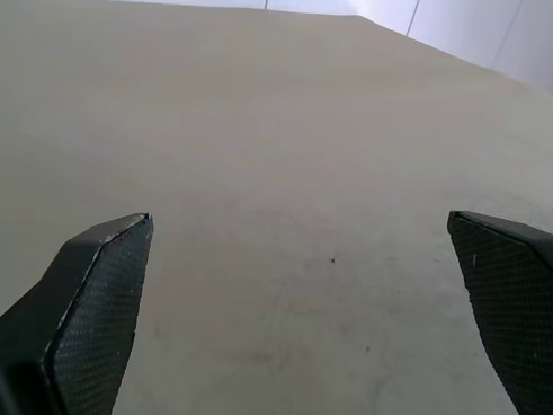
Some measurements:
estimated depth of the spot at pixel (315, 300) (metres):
0.210
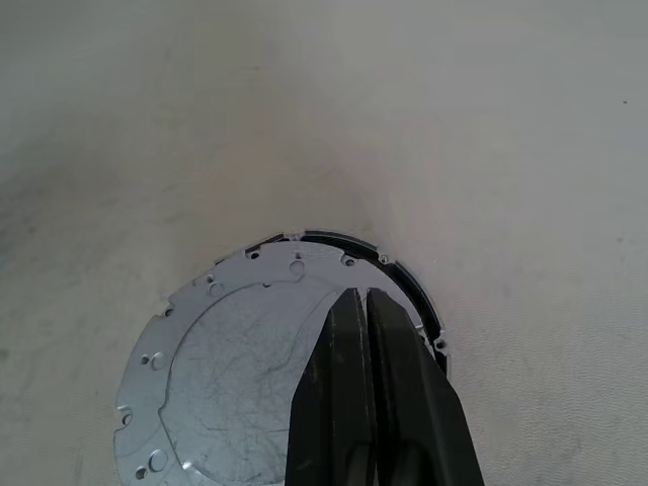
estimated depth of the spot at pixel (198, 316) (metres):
0.109
